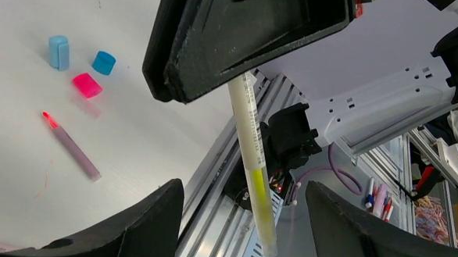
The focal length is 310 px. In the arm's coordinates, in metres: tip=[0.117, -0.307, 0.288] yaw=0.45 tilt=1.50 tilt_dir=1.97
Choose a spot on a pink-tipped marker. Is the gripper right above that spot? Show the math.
Pink-tipped marker: pixel (59, 133)
Going straight down, the gripper lands at: (247, 189)
Offset right in the image: about -0.088 m
Offset up in the image: about 0.160 m
Image right, in the arm's axes = (cos(yaw), sin(yaw)) = (cos(0.45), sin(0.45)) = (0.900, 0.435)
Image up, in the arm's axes = (-sin(yaw), cos(yaw)) = (-0.435, 0.900)
Move = offset right * image right + offset up * image up = -0.088 * (0.900, 0.435) + 0.160 * (-0.435, 0.900) = (-0.149, 0.106) m
New position = tip + move = (0.117, -0.307) + (-0.149, 0.106) = (-0.032, -0.201) m
Length of the move = sqrt((-0.149)^2 + 0.106^2) = 0.183 m
Lined up (within 0.02 m)? 0.183 >= 0.02, so no
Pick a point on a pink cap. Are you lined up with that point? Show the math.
Pink cap: pixel (84, 82)
Going straight down, the gripper lands at: (247, 189)
Offset right in the image: about -0.088 m
Offset up in the image: about 0.245 m
Image right, in the arm's axes = (cos(yaw), sin(yaw)) = (cos(0.45), sin(0.45)) = (0.900, 0.435)
Image up, in the arm's axes = (-sin(yaw), cos(yaw)) = (-0.435, 0.900)
Move = offset right * image right + offset up * image up = -0.088 * (0.900, 0.435) + 0.245 * (-0.435, 0.900) = (-0.186, 0.182) m
New position = tip + move = (0.117, -0.307) + (-0.186, 0.182) = (-0.069, -0.125) m
Length of the move = sqrt((-0.186)^2 + 0.182^2) = 0.260 m
Lined up (within 0.02 m)? 0.260 >= 0.02, so no
